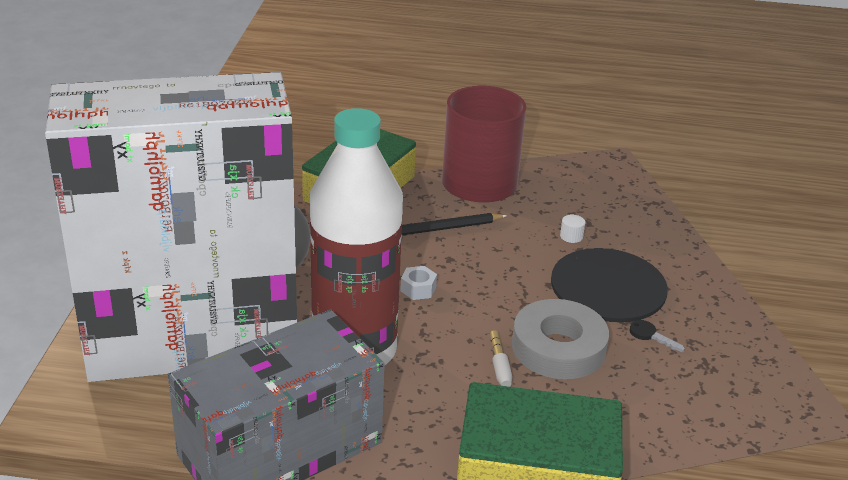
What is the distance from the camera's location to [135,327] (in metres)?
0.775

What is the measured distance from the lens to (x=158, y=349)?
79.1 cm

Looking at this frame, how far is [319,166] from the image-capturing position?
97.4 centimetres

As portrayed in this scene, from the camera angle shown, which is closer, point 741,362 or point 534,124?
point 741,362

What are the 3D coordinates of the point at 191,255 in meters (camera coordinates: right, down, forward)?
(-0.156, 0.010, 0.751)

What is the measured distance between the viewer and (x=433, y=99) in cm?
116.9

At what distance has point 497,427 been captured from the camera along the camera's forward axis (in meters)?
0.724

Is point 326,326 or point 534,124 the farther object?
point 534,124

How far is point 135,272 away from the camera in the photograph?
29.50 inches

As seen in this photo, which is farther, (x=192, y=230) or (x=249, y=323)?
(x=249, y=323)

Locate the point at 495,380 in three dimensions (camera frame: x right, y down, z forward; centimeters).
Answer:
(5.2, 10.3, 81.6)

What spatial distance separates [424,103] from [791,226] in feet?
1.271

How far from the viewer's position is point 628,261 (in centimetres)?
93.9

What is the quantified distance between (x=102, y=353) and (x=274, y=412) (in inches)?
6.77

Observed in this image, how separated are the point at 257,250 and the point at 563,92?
1.753ft

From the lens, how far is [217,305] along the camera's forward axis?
0.779 m

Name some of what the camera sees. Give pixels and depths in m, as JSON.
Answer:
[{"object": "coaster", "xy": [610, 283], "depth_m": 0.912}]

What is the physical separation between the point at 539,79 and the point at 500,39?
4.13 inches
